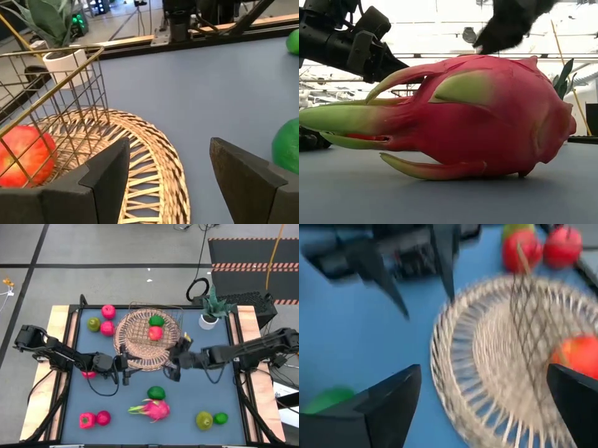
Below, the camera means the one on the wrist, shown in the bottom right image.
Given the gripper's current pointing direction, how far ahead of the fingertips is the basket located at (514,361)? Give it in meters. The basket located at (514,361): 0.173 meters.
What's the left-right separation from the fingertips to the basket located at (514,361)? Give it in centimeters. 6.4 centimeters right, more or less.
